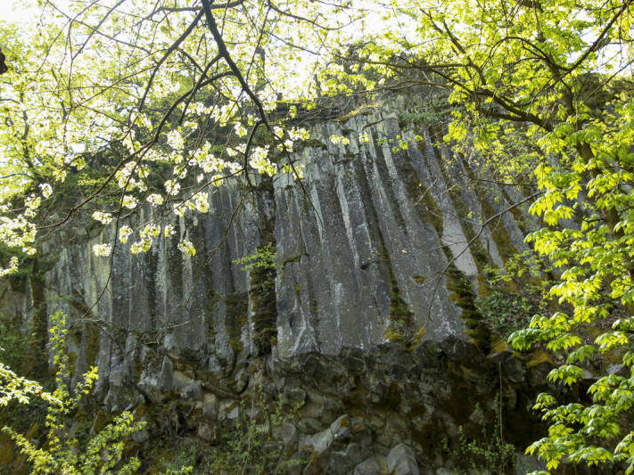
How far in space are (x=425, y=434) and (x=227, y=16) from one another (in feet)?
25.8

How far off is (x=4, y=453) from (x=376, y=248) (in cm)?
1070

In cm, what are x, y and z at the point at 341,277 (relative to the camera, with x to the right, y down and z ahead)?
(61, 98, 951)

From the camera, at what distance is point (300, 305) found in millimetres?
9582

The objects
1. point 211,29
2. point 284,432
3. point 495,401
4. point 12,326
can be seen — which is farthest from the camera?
point 12,326

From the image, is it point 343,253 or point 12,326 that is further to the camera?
point 12,326

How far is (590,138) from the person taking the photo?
372 cm

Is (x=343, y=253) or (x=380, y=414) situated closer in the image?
(x=380, y=414)

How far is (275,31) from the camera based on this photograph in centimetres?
467

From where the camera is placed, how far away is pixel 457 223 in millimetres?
9505

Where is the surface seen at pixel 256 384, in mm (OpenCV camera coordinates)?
(-1482, 3594, 9516)

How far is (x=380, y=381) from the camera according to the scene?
8186 mm

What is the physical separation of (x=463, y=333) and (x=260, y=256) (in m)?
5.40

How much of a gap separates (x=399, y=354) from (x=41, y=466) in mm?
6481

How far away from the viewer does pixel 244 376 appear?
9.75 meters

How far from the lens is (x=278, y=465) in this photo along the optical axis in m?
7.95

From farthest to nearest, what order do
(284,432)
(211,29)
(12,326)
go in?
(12,326) → (284,432) → (211,29)

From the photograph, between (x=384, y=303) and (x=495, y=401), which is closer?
(x=495, y=401)

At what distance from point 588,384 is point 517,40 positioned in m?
5.70

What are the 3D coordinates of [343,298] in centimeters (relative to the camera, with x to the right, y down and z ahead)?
(63, 146, 925)

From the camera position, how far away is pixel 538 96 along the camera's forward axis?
4.46 m

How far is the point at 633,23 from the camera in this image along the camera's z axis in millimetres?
4704

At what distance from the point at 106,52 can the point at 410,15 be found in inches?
149
